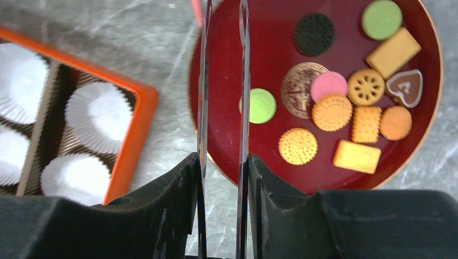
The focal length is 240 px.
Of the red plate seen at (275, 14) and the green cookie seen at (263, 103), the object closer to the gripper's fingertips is the green cookie.
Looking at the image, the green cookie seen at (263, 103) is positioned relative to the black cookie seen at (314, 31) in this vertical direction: down.
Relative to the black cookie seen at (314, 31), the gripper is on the left.
